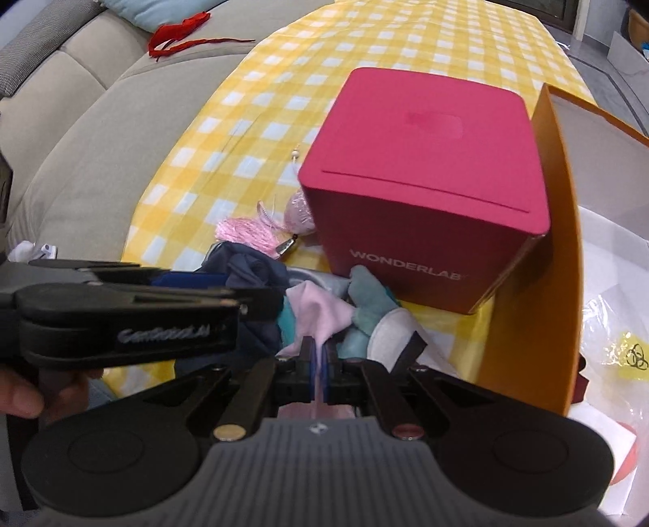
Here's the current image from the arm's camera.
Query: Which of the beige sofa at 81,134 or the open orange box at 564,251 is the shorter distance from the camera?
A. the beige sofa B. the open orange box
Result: B.
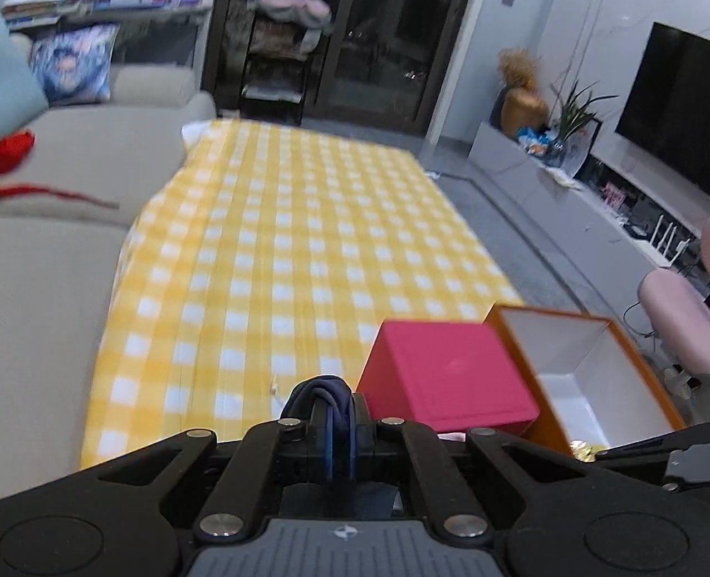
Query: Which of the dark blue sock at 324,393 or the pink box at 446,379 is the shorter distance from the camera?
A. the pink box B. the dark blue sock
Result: B.
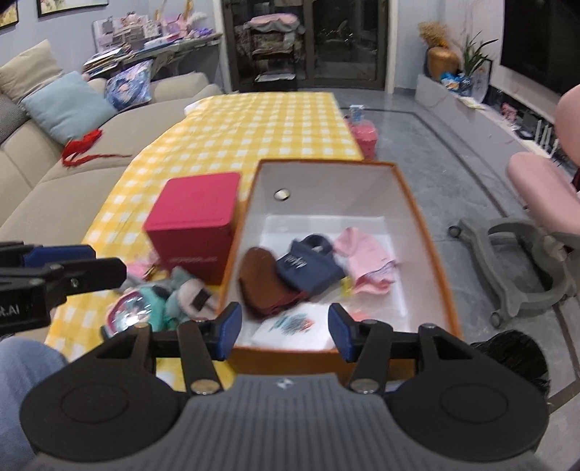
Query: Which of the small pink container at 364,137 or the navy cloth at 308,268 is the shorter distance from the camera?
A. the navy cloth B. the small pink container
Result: A.
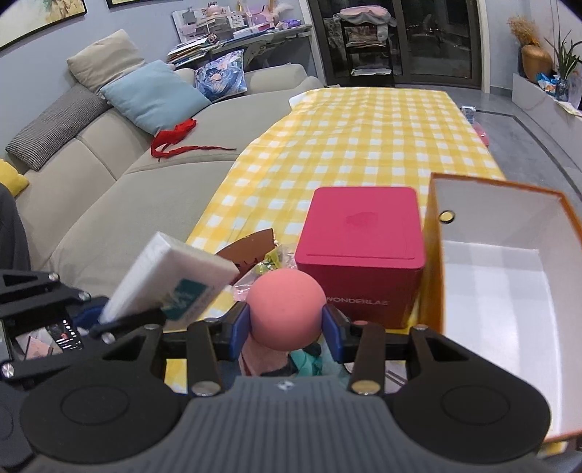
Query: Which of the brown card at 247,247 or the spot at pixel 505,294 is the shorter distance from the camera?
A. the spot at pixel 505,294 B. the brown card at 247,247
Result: A.
